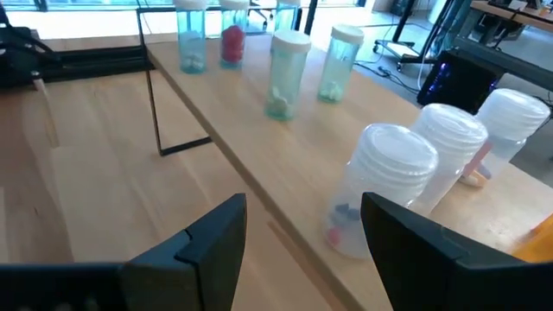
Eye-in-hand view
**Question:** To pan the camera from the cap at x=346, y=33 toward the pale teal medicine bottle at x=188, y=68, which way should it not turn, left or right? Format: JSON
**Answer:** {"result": "right"}

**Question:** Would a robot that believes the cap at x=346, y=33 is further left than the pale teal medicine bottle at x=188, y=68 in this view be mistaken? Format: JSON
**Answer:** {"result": "yes"}

